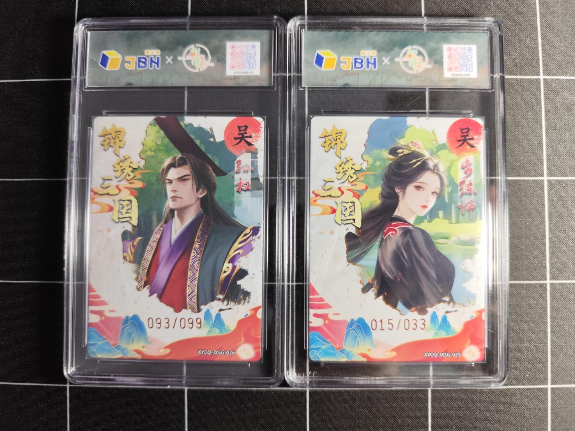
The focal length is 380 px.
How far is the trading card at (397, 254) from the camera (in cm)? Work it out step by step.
Edges: (397, 115), (397, 362)
Physical span ≈ 9.0 cm
Span in pixels = 362 - 115 = 247 px
Distance from the camera = focal length * physical span / span in pixels = 380 * 9.0 / 247 = 13.8 cm
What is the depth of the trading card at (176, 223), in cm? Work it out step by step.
Edges: (176, 116), (176, 359)
Physical span ≈ 8.9 cm
Span in pixels = 359 - 116 = 243 px
Distance from the camera = focal length * physical span / span in pixels = 380 * 8.9 / 243 = 13.9 cm
